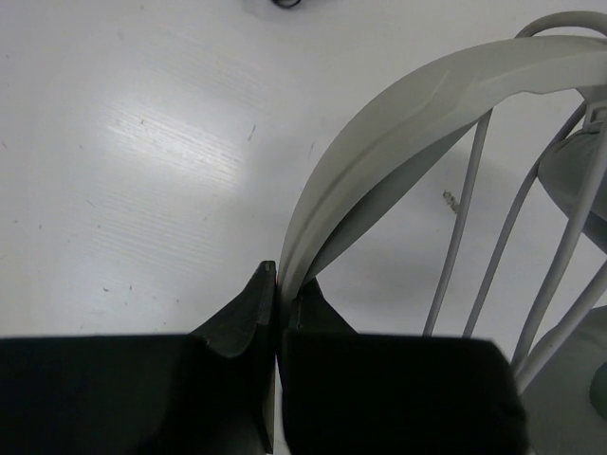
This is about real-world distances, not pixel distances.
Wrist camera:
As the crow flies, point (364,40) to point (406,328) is 33 centimeters.
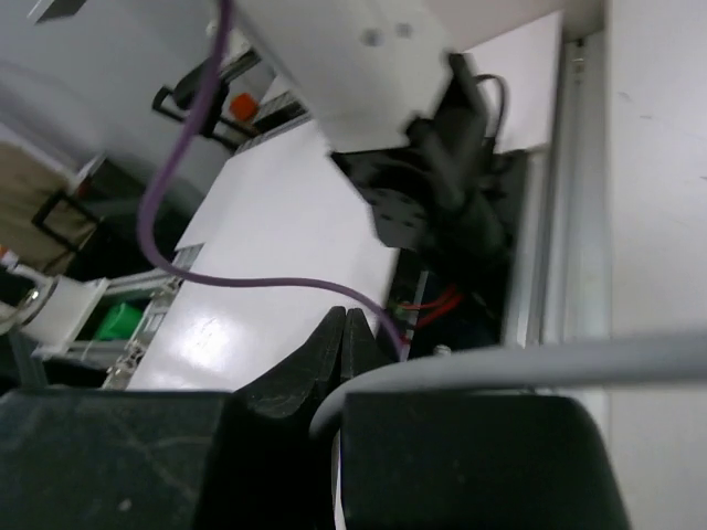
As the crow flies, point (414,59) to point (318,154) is 42 centimeters.
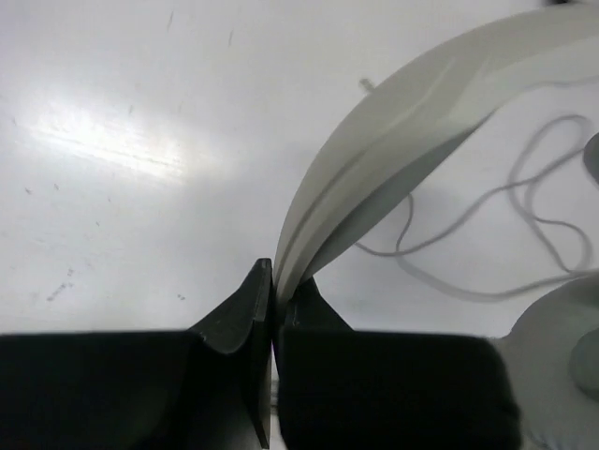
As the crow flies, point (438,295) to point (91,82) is 50 centimeters.
